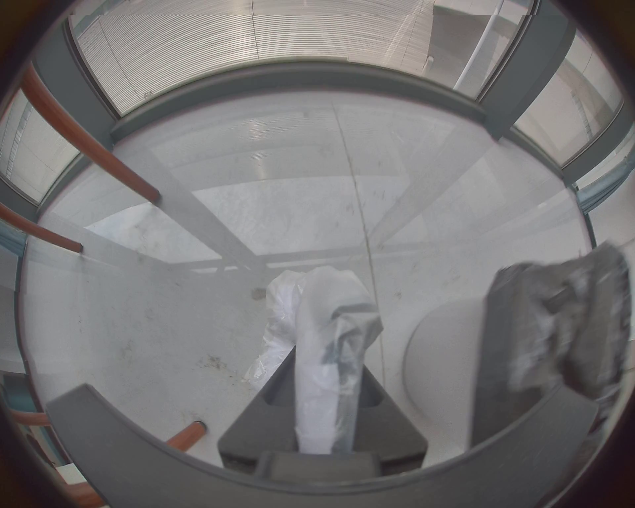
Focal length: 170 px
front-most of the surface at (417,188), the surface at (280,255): surface at (280,255)
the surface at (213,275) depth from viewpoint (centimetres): 23.8
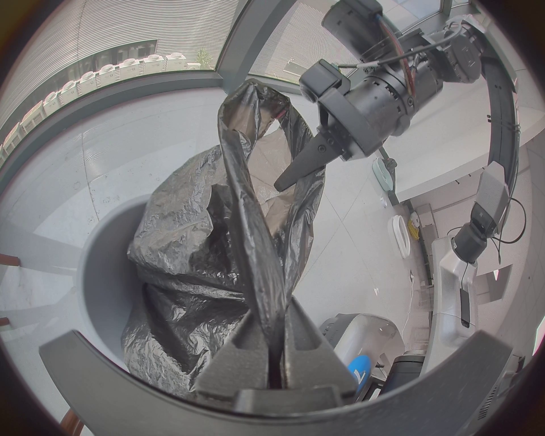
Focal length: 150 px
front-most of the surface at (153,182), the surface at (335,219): surface at (153,182)
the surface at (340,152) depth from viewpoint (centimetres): 11.4
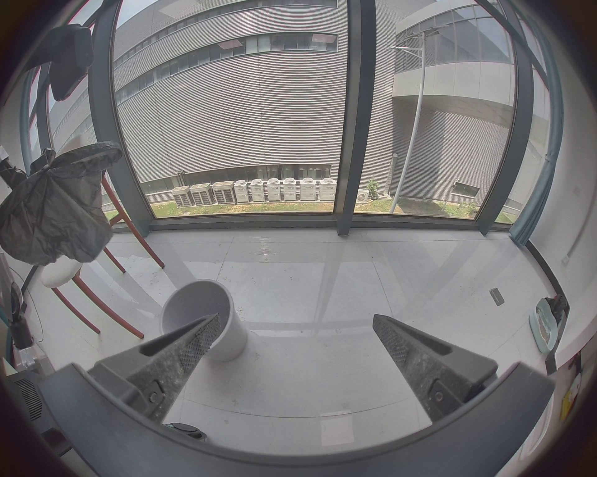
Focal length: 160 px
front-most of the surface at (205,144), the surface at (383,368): surface at (383,368)
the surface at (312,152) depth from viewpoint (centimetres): 76.0
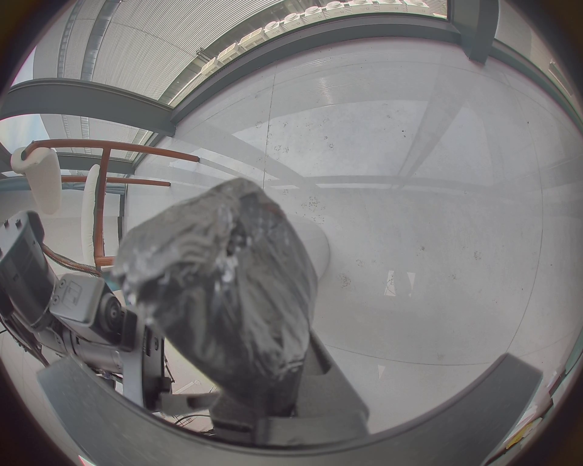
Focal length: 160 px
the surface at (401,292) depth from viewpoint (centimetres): 28.9
